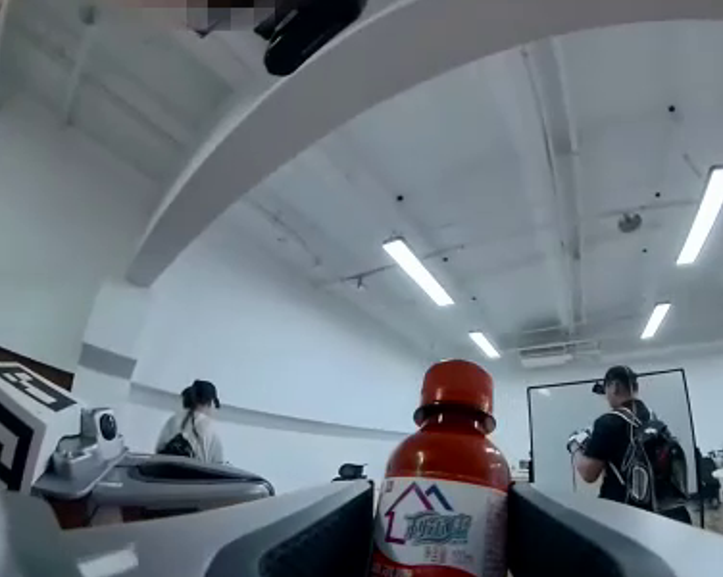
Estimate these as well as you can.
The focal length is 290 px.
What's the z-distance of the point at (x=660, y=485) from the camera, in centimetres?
63.3 cm.
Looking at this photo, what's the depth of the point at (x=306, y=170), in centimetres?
273.6 cm.
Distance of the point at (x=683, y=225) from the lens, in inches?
87.2 in.
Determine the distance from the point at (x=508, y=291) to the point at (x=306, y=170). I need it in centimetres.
307.1 cm.
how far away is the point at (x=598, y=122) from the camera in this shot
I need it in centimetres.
183.8 cm.
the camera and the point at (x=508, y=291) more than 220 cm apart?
Yes.
